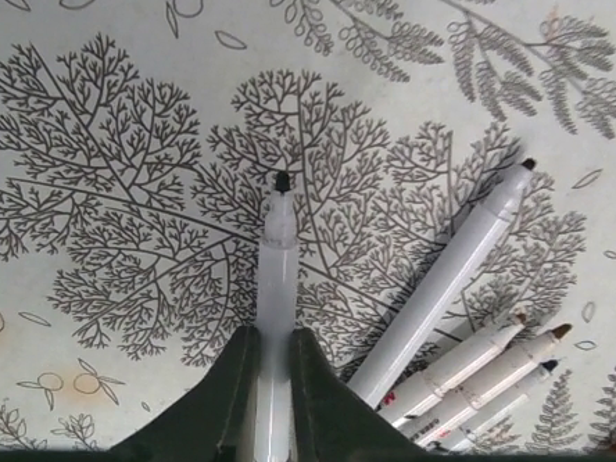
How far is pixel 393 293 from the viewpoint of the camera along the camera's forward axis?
154 mm

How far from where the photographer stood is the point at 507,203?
144mm

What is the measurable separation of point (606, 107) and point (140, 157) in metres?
0.106

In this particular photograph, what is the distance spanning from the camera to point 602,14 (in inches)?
5.13

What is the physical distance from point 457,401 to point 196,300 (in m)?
0.082

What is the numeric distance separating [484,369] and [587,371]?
34 mm

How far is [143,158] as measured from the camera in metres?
0.127

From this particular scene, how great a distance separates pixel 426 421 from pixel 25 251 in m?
0.118

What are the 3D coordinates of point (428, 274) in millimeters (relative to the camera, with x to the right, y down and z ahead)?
(30, 11, 151)

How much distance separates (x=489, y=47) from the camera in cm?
12.9

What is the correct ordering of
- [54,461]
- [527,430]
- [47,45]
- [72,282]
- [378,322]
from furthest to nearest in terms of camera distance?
[527,430] → [378,322] → [72,282] → [47,45] → [54,461]

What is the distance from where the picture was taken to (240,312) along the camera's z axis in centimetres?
14.9

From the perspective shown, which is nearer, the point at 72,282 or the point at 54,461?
the point at 54,461

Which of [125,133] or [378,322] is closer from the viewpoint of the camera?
[125,133]

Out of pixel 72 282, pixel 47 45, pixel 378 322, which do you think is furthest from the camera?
pixel 378 322

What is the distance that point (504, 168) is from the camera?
0.469 ft

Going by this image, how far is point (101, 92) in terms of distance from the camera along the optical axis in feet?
0.391

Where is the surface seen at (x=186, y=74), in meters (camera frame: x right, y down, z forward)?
(-0.025, -0.031, 0.121)

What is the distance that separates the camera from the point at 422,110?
0.133 metres

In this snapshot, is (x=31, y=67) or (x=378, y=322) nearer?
(x=31, y=67)

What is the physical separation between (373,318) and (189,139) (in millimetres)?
67

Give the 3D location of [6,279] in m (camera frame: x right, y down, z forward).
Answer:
(-0.069, 0.011, 0.134)

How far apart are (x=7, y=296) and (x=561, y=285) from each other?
141 millimetres
